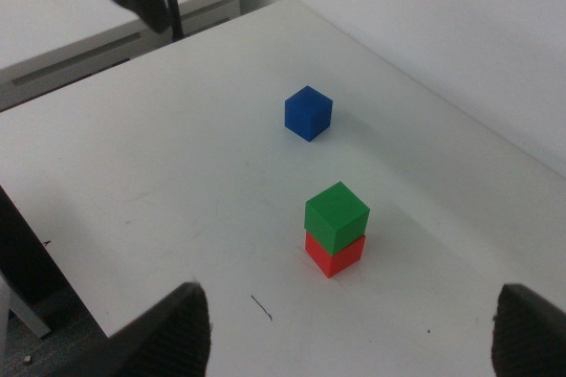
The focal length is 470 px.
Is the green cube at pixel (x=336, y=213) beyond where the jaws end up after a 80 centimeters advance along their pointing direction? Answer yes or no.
no
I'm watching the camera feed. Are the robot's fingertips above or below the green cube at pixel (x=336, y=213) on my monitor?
below
